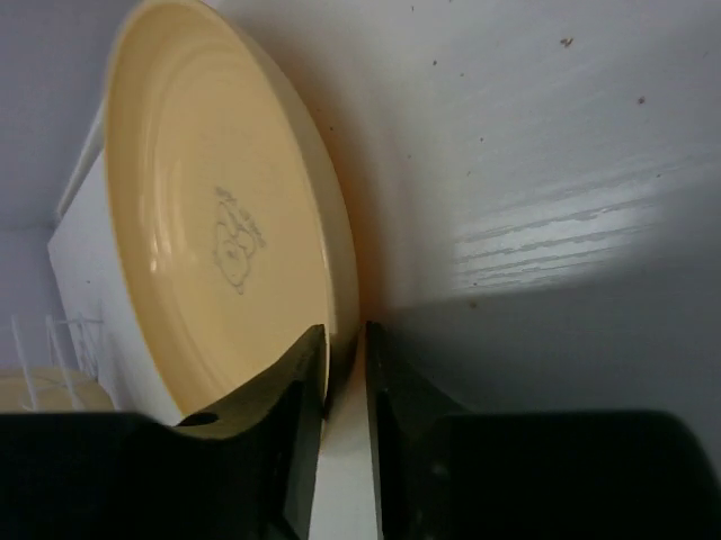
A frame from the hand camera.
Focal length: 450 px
Estimate, in the real 3D scene, the distance from the point at (704,250) to the point at (349,106). [centimeters]
=> 10.0
Could you figure out which of the point at (188,105) and the point at (160,286) is farther away?
=> point at (160,286)
What depth would a depth sensor at the camera report for the point at (704,250)? [centimeters]
=> 7.9
